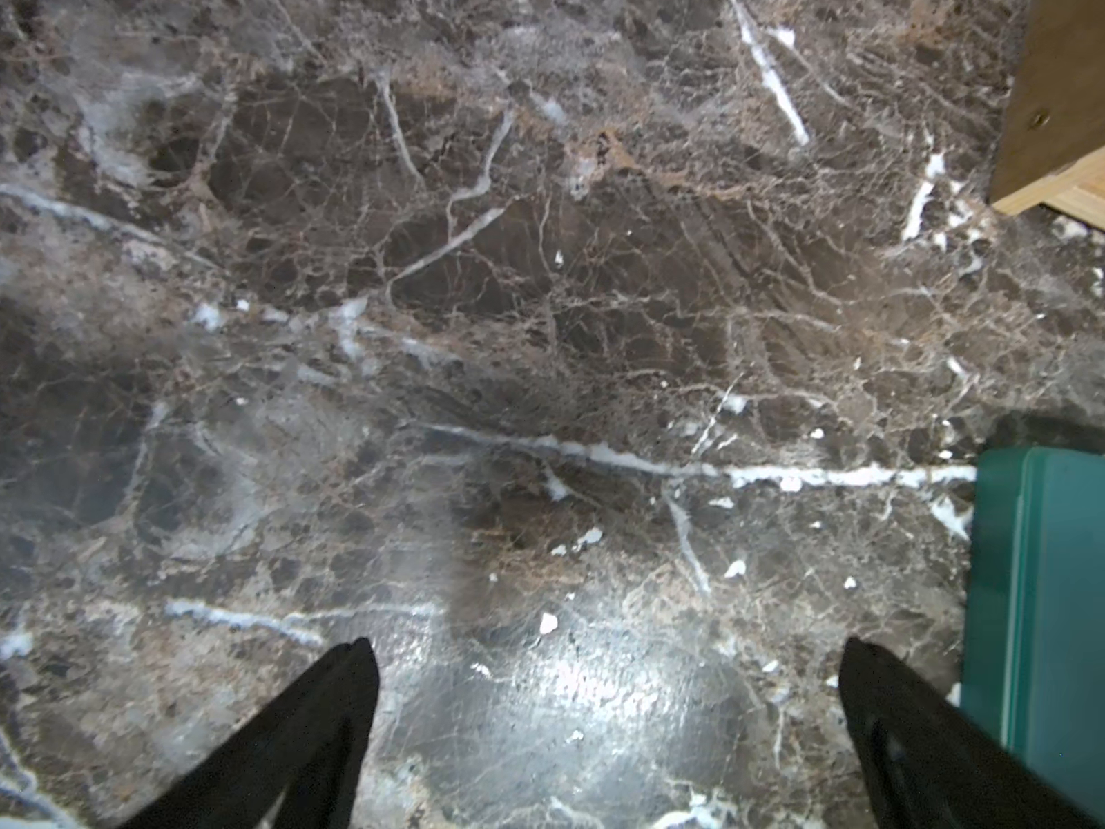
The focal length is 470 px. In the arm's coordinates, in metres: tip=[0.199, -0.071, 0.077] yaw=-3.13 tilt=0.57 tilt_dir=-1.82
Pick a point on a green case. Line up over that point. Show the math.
Green case: pixel (1081, 617)
Where the gripper would land: (587, 576)
Offset right in the picture ~ 0.171 m
Offset up in the picture ~ -0.015 m
Picture right, in the arm's axes = (cos(yaw), sin(yaw)) = (cos(-3.13), sin(-3.13)) = (-1.000, -0.012)
Picture up, in the arm's axes = (-sin(yaw), cos(yaw)) = (0.012, -1.000)
Move = offset right * picture right + offset up * picture up = 0.171 * (-1.000, -0.012) + (-0.015) * (0.012, -1.000) = (-0.171, 0.013) m
Target = tip + move = (0.199, -0.071) + (-0.171, 0.013) = (0.028, -0.058) m
Length of the move = sqrt((-0.171)**2 + 0.013**2) = 0.171 m
Lined up before moving (within 0.02 m)? 0.171 >= 0.02, so no
